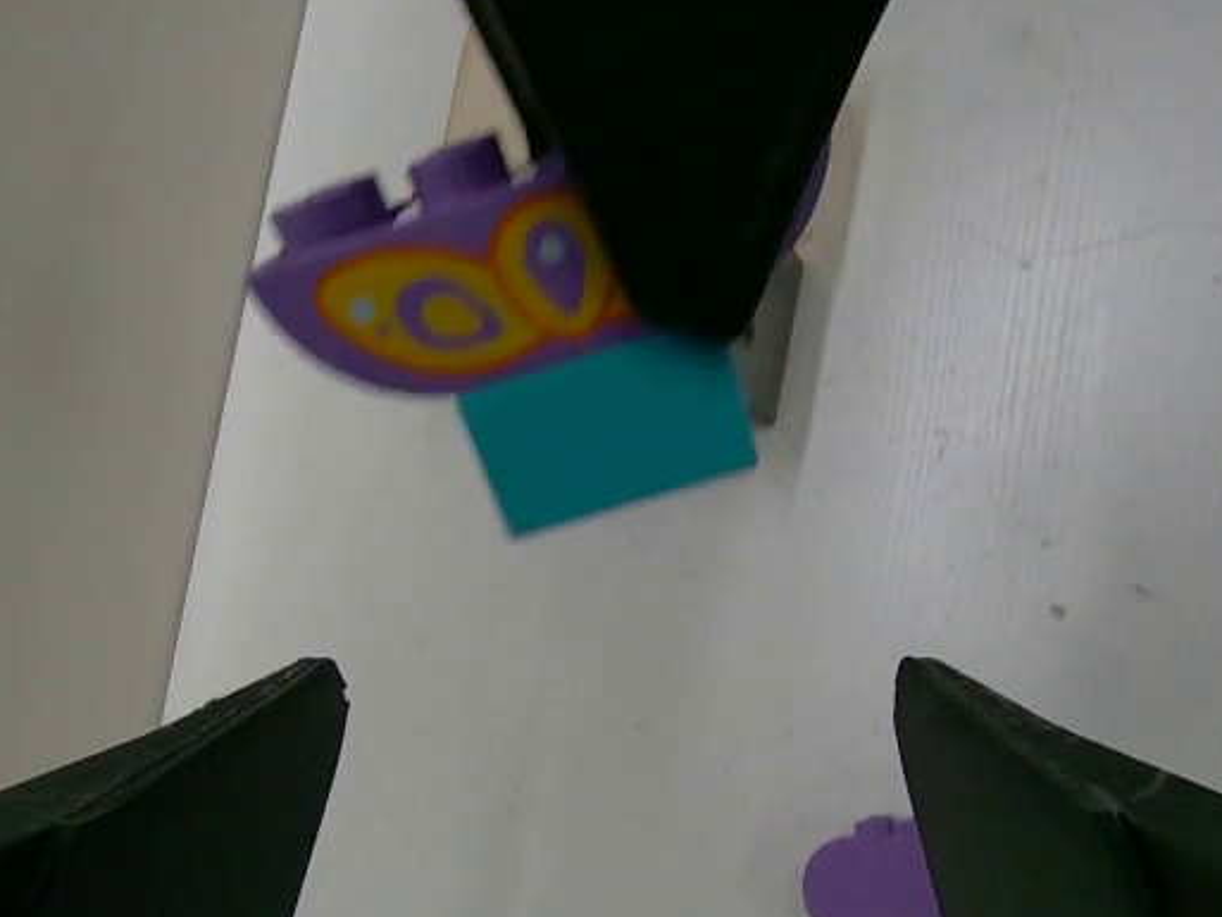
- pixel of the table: <1094, 351>
